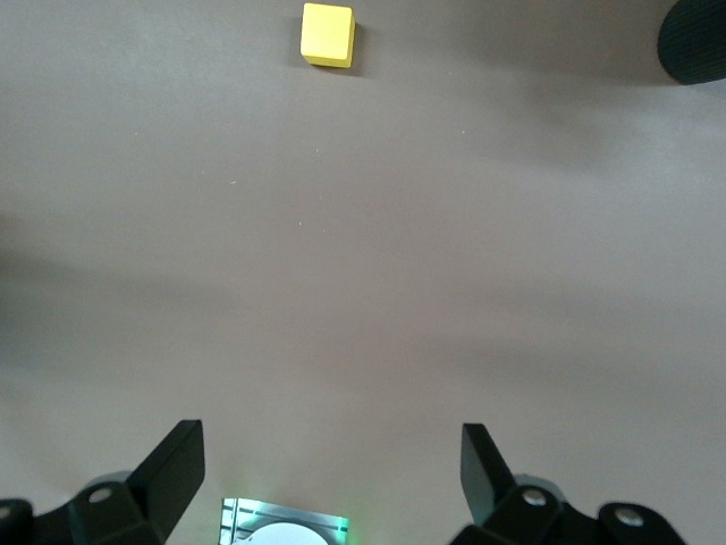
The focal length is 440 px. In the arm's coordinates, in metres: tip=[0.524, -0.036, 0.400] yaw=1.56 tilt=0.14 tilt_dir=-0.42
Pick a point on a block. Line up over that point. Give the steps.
Block: pixel (329, 25)
Spot straight below the gripper: (371, 245)
Offset right in the picture ~ -0.040 m
Offset up in the picture ~ 0.239 m
Picture right, in the arm's axes = (cos(yaw), sin(yaw)) = (cos(1.56), sin(1.56)) = (0.011, 1.000)
Picture up, in the arm's axes = (-sin(yaw), cos(yaw)) = (-1.000, 0.011)
Move = offset right * picture right + offset up * picture up = -0.040 * (0.011, 1.000) + 0.239 * (-1.000, 0.011) = (-0.239, -0.037) m
Target = tip + move = (0.524, -0.036) + (-0.239, -0.037) = (0.285, -0.073) m
Length of the move = sqrt((-0.239)**2 + (-0.037)**2) = 0.242 m
Already lined up (within 0.02 m)? 0.242 >= 0.02, so no
